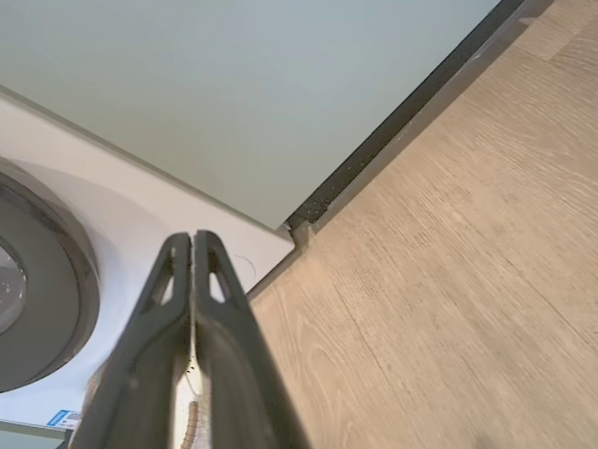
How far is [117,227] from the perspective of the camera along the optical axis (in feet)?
1.699

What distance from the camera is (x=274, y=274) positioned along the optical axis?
70.9 cm

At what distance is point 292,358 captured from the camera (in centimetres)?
62.9

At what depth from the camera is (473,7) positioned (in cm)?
51.5

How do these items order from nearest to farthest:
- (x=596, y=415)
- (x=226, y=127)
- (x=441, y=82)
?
(x=596, y=415), (x=226, y=127), (x=441, y=82)

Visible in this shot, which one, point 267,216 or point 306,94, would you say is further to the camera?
point 267,216

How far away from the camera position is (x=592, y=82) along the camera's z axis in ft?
1.685

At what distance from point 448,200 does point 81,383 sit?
627mm

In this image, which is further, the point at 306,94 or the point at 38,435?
the point at 38,435

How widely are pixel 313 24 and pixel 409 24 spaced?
11.2 centimetres

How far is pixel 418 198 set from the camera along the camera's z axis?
59.9cm

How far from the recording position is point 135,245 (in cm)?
54.7

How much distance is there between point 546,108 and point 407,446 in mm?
387

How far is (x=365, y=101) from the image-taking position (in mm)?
541

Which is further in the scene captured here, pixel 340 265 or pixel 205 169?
pixel 340 265

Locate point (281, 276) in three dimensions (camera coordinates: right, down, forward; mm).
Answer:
(-29, 79, 698)

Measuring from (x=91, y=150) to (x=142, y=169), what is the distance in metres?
0.063

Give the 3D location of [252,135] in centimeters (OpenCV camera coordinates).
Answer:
(-5.3, -10.2, 50.7)

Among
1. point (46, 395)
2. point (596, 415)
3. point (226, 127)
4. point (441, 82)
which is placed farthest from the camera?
point (46, 395)

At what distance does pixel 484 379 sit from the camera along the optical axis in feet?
1.549

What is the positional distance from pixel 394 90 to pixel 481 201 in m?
0.158

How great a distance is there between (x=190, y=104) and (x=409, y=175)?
1.017 ft

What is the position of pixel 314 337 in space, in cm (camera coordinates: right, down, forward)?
(1.7, 14.9, 61.5)
